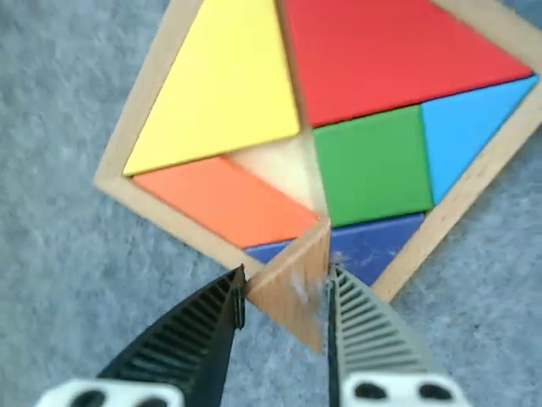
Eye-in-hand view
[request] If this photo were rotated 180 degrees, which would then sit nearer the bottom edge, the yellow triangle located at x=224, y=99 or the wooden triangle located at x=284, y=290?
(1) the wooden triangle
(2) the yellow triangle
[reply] (2)
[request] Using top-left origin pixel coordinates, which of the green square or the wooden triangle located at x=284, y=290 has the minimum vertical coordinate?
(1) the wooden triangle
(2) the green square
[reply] (2)
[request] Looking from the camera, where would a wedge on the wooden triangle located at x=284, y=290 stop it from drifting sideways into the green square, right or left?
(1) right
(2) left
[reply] (1)
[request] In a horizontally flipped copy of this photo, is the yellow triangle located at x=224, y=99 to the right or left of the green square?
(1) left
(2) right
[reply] (2)
